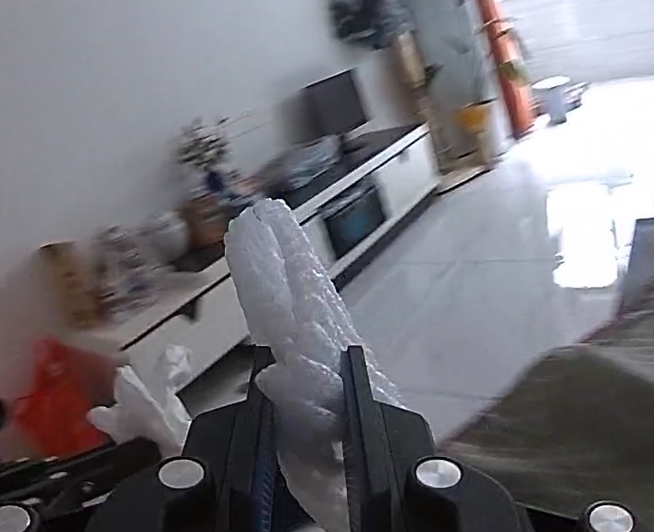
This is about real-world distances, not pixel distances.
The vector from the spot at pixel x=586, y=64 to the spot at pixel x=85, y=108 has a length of 386 cm.
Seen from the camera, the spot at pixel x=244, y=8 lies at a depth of 234 cm.
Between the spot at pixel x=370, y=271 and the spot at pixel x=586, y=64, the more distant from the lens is the spot at pixel x=586, y=64.
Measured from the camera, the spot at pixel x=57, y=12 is 165 cm away.
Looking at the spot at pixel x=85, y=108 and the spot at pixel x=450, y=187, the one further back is the spot at pixel x=450, y=187.
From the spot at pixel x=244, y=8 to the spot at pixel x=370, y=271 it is 129 cm.
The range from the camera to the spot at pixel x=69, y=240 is 171 cm.
